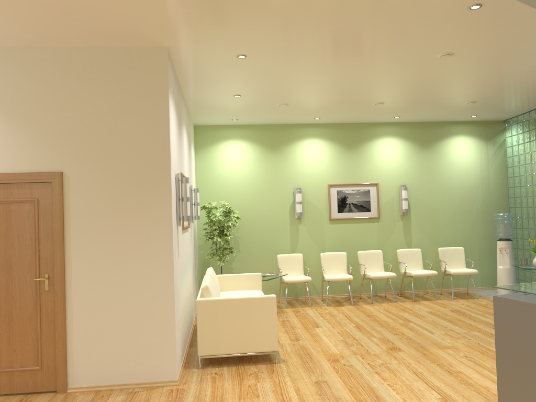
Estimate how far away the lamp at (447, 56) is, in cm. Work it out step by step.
Opposite edges: (438, 56), (454, 54)
Actual size ≈ 17.1 cm
Size in the image = √((454 - 438)² + (56 - 54)²) = 16 px
Focal length ≈ 460 px
Depth = focal length · actual size / size in the image = 460 · 17.1 / 16 = 491.6 cm
